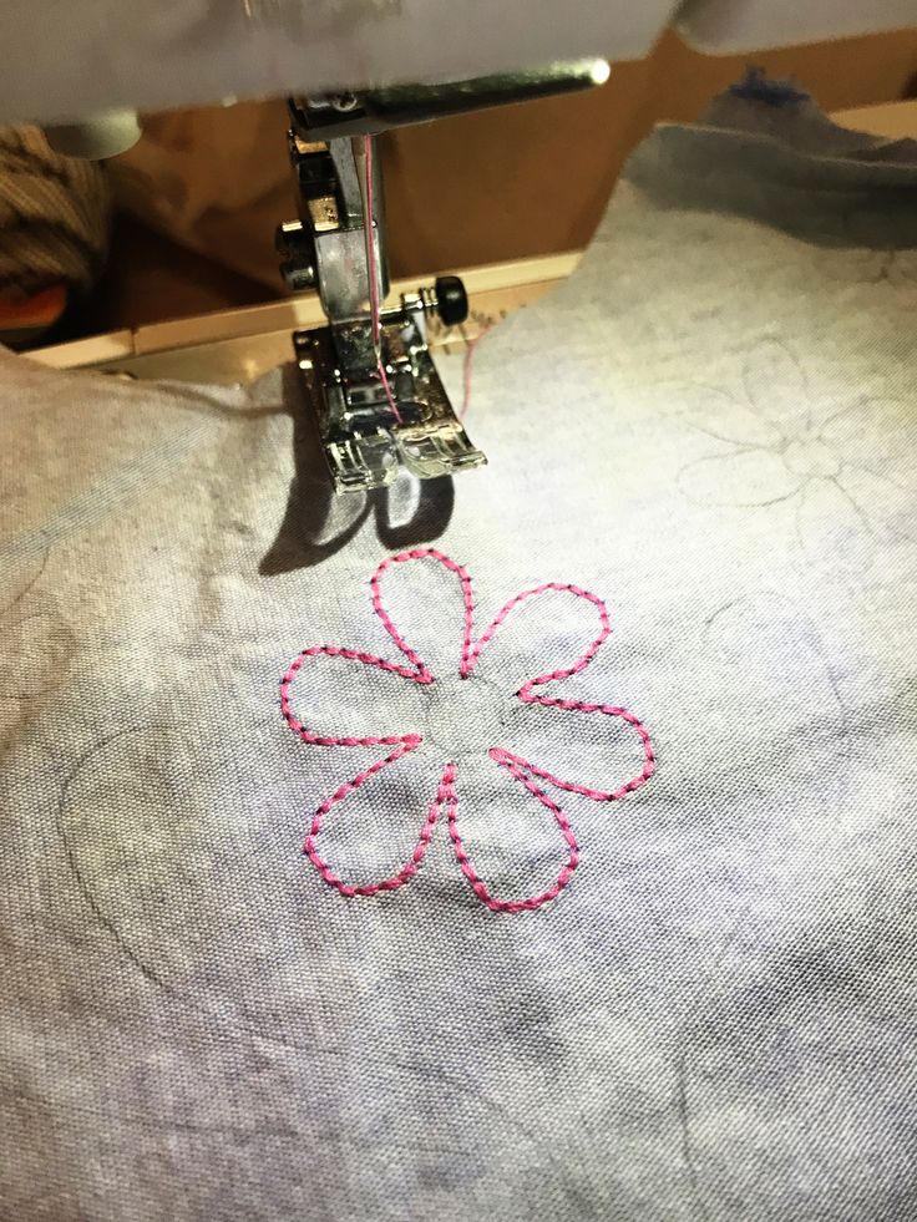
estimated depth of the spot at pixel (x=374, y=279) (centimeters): 21
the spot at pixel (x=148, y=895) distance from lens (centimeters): 19
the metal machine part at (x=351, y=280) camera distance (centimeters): 21
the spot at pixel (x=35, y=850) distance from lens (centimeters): 19
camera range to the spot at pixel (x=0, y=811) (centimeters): 19
